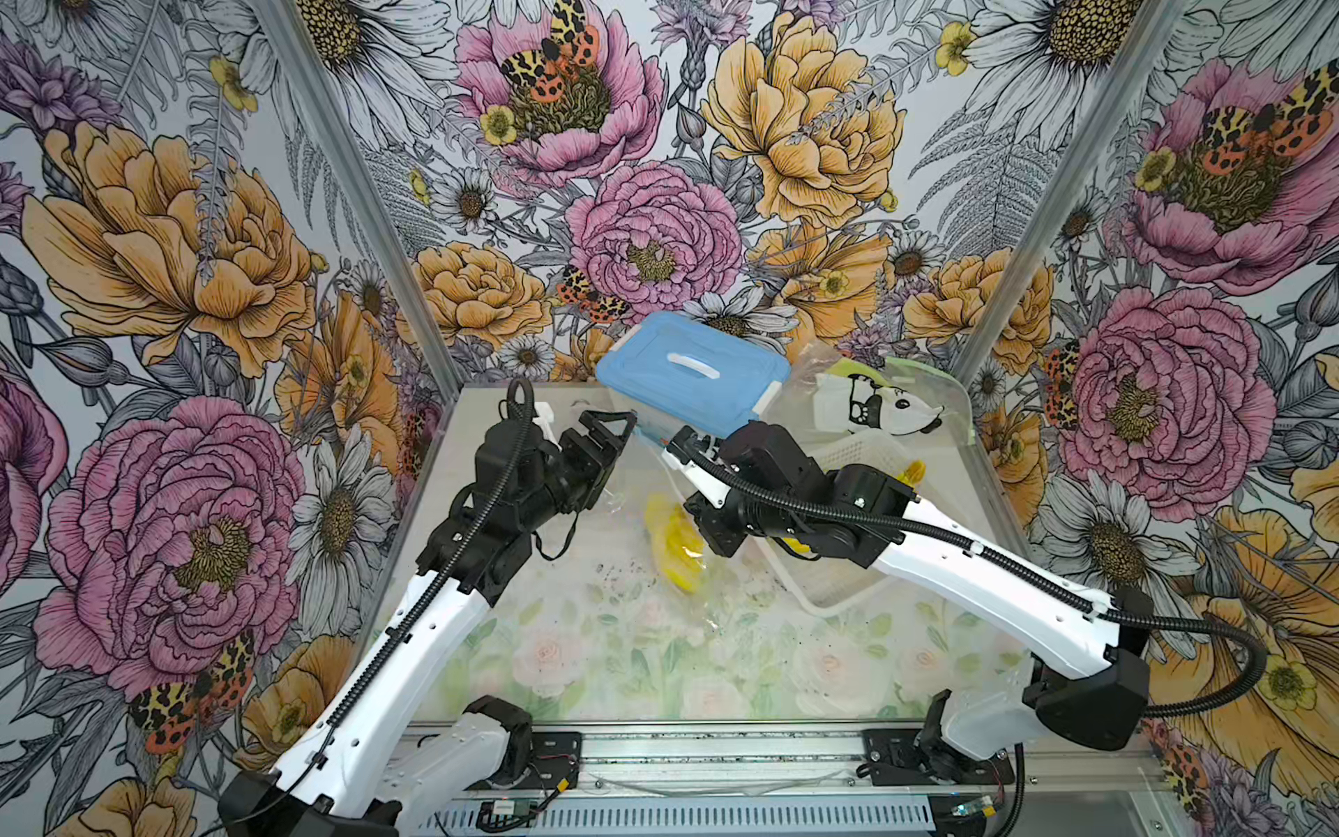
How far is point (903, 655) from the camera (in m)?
0.852
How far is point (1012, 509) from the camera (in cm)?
108.6
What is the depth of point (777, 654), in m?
0.852
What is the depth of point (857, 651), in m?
0.860
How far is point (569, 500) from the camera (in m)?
0.605
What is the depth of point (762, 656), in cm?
85.3
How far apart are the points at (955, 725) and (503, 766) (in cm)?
54.3
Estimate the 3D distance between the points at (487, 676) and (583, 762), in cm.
19.8
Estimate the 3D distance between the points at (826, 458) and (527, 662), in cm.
62.3
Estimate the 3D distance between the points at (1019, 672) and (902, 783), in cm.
31.4
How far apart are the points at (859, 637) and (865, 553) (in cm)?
48.2
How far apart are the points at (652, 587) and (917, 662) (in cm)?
44.6
